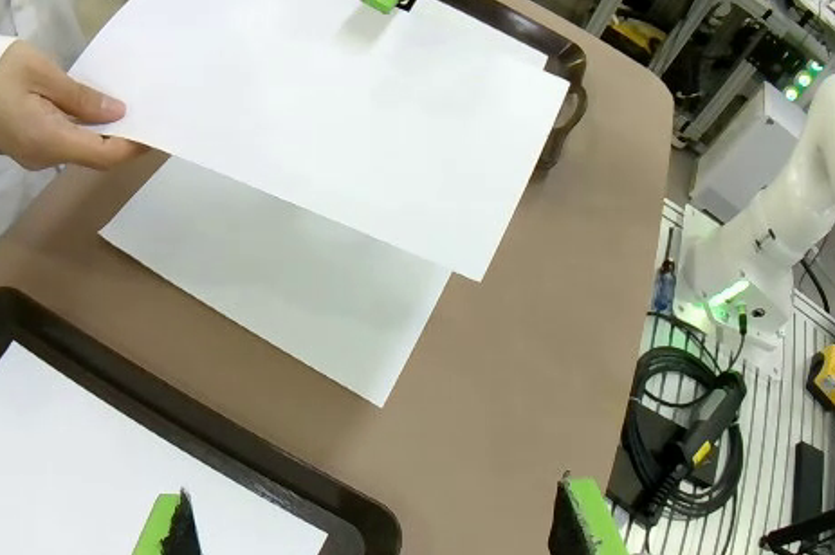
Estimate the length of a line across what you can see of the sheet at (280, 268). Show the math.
Actual size ~ 29.3 cm
Edges: (138, 193), (415, 339)
Size in the image = sqrt((415 - 138)**2 + (339 - 193)**2) = 313 px
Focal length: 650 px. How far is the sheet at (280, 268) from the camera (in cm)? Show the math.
Distance from the camera = focal length * actual size / size in the image = 650 * 29.3 / 313 = 60.8 cm
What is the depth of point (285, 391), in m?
0.535
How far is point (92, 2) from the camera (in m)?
2.040
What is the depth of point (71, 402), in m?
0.482
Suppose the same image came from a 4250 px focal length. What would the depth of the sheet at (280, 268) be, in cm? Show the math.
Distance from the camera = focal length * actual size / size in the image = 4250 * 29.3 / 313 = 397.8 cm
